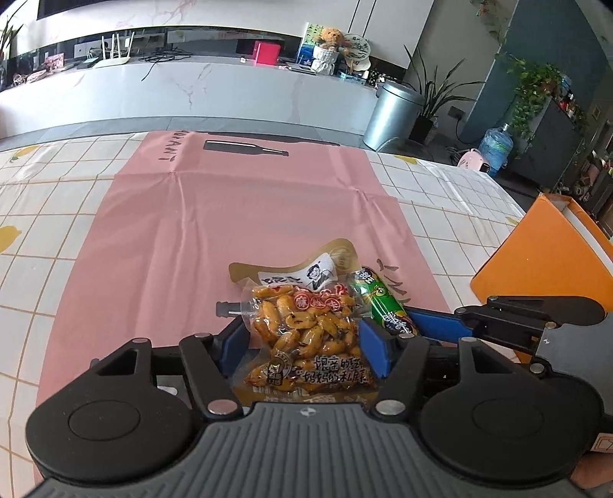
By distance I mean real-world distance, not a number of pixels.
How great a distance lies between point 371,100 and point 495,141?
45.68 inches

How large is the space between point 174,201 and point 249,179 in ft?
0.253

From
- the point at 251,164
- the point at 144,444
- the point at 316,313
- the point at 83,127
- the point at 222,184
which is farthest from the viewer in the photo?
the point at 83,127

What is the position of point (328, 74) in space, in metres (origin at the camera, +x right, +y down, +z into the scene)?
(0.118, -1.029, 1.376)

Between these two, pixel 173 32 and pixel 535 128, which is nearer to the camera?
pixel 173 32

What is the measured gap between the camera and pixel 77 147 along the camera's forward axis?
24.3 centimetres

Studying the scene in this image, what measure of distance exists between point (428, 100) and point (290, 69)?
37.21 inches

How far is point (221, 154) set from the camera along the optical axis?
0.285 m

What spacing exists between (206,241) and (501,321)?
0.203 metres

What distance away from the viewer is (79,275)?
0.149m

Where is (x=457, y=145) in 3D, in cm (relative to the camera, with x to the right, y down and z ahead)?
(127.7, -94.7, 206.7)

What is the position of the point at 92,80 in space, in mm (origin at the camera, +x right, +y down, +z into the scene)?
(-1068, -874, 903)

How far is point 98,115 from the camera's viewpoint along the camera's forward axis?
1.048m

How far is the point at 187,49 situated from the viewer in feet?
3.922

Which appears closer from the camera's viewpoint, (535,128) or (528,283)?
(528,283)

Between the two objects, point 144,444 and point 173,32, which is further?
point 173,32

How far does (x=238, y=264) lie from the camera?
19.3cm

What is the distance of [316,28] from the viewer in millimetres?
1229

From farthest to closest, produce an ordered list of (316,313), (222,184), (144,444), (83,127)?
(83,127) > (222,184) > (316,313) > (144,444)

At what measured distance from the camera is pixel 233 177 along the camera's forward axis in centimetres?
25.9

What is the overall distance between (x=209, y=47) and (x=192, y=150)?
4.893ft

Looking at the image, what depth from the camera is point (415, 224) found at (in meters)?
0.285

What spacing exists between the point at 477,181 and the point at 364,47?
4.582 ft
